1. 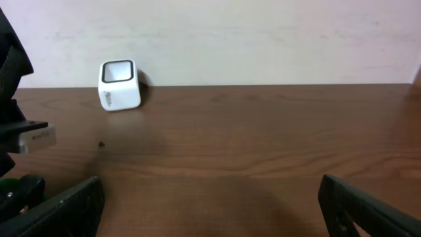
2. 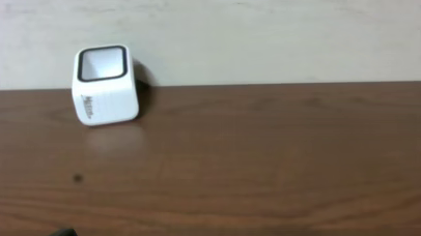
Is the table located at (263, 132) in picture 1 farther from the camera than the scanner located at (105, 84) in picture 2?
No.
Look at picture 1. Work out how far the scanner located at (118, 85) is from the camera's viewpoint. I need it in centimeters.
47.7 cm.
